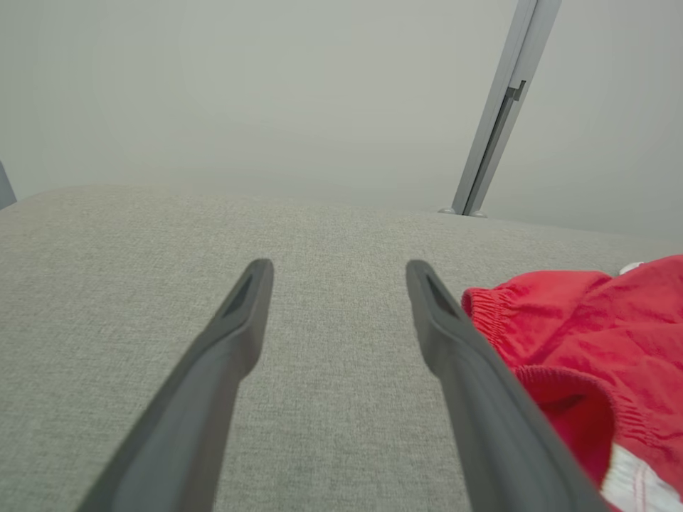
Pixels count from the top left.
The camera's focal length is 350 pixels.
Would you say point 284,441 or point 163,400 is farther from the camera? Point 284,441
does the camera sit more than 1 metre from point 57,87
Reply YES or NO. NO
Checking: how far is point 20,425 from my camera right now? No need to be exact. 0.17 metres
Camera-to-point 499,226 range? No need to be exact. 0.41 metres
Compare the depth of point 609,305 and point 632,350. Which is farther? Point 609,305
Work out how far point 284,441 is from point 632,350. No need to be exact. 0.21 metres
